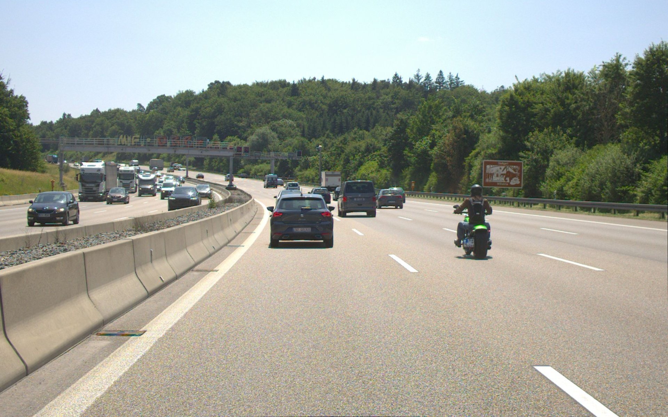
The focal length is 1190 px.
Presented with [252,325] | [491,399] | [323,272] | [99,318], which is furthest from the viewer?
[323,272]

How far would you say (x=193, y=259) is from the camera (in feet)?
72.3

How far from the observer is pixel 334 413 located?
813 cm

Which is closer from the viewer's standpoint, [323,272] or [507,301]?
[507,301]

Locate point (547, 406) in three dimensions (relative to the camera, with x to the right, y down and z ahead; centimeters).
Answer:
(153, 142, 844)

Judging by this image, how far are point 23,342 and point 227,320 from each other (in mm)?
4440

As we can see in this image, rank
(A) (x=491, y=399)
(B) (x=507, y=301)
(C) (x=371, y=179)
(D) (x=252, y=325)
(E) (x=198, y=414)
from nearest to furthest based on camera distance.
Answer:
(E) (x=198, y=414), (A) (x=491, y=399), (D) (x=252, y=325), (B) (x=507, y=301), (C) (x=371, y=179)

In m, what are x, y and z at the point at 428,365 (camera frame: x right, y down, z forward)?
(0.84, 1.39, 10.28)

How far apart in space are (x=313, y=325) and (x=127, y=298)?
2.58 meters

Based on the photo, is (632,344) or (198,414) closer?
(198,414)

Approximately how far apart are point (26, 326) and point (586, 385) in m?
4.60

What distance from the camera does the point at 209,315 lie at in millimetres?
14392

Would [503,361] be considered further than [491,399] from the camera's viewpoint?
Yes

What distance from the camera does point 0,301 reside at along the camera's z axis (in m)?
9.24

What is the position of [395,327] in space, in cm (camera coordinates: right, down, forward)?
(70, 135, 1314)

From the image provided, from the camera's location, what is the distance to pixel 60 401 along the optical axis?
859 centimetres

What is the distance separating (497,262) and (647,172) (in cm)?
5751

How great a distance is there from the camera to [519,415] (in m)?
8.04

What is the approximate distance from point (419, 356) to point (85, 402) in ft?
11.2

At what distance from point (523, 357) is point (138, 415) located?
4.13 metres

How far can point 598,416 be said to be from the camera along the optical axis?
7945 mm

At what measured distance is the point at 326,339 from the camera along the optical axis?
12.1 meters

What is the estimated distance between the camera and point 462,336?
40.5 ft
